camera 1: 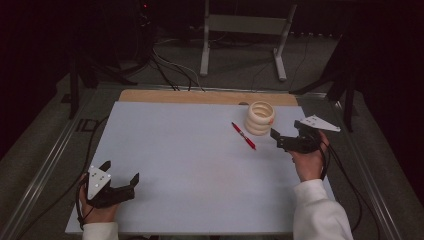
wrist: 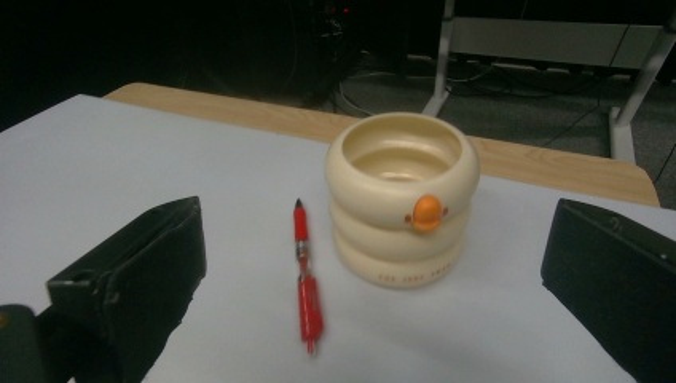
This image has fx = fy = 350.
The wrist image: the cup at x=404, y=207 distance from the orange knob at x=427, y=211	14 millimetres
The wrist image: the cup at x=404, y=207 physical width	88 millimetres
